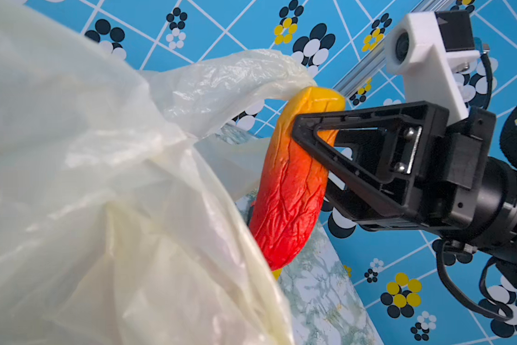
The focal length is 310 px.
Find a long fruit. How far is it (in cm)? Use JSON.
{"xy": [293, 175], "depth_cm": 20.3}
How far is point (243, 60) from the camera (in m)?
0.208
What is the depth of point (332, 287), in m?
0.665
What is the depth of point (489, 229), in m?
0.195
